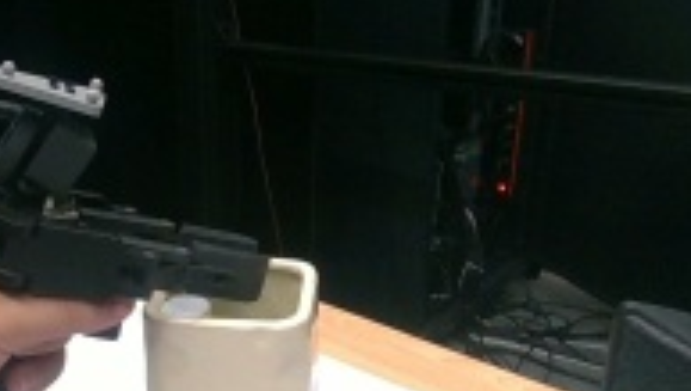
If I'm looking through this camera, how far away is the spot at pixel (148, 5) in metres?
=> 1.50 m
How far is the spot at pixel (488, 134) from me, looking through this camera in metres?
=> 2.20 m
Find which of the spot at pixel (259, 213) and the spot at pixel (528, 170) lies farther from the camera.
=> The spot at pixel (528, 170)
